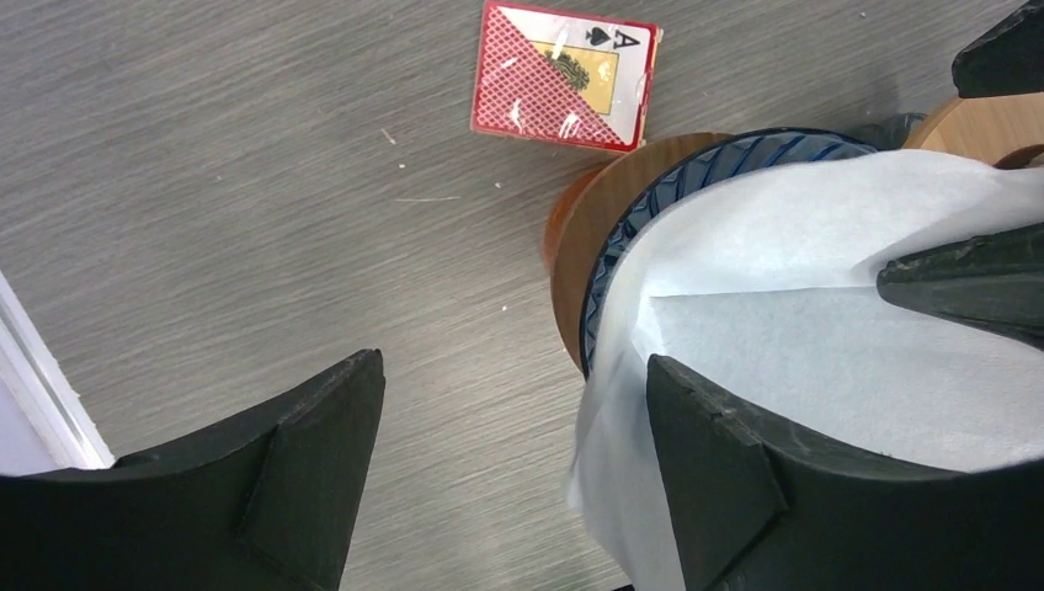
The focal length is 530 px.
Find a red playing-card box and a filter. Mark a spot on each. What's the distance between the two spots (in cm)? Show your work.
Red playing-card box: at (566, 86), depth ≈ 27.9 cm
Filter: at (800, 333), depth ≈ 12.9 cm
Offset in the image plane ≈ 12.8 cm
Depth offset = 27.9 - 12.9 = 15.0 cm
Distance = √(offset in the image plane² + depth offset²) = √(12.8² + 15.0²) = 19.7 cm
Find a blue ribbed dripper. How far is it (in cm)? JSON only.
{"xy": [642, 222], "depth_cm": 12.7}
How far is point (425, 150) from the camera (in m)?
0.303
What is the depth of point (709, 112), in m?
0.303
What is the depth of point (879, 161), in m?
0.105
